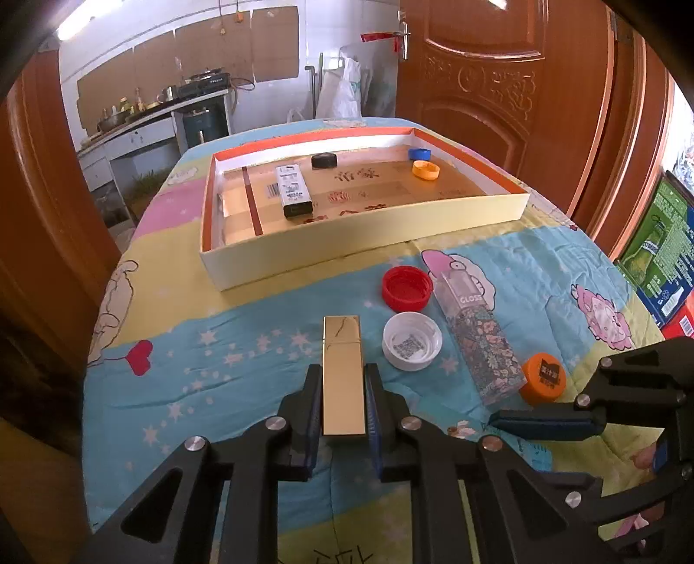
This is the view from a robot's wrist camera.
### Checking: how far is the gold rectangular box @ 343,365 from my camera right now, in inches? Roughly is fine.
I'd say 4 in.

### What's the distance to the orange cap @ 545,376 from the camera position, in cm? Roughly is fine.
Maybe 11 cm.

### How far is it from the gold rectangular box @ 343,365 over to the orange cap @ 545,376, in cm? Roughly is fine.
It comes to 11 cm.

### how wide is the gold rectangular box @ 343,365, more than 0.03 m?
no

